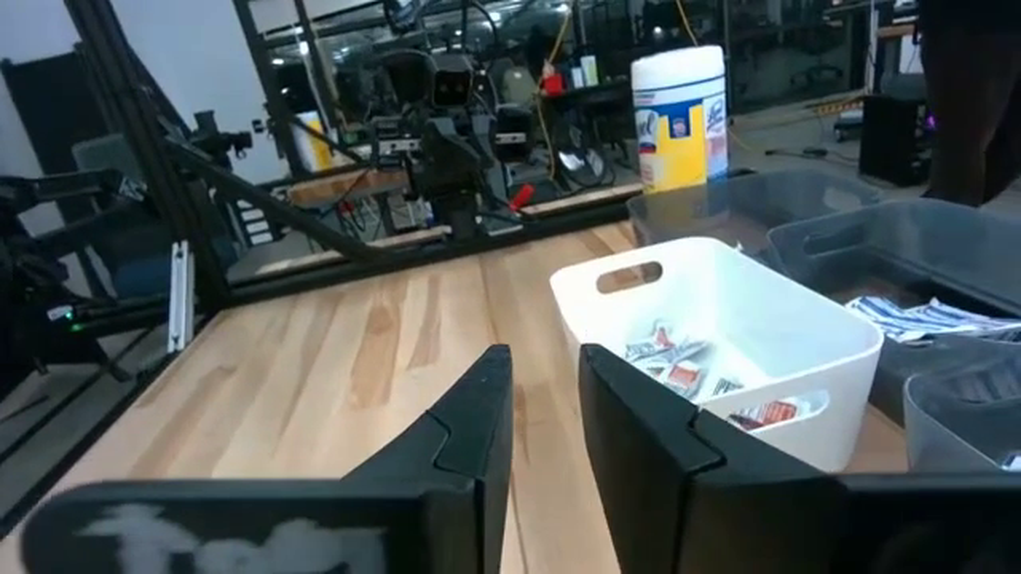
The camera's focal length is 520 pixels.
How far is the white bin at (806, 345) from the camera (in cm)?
33.9
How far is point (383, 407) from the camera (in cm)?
42.4
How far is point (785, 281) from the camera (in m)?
0.32
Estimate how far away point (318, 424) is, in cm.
41.8
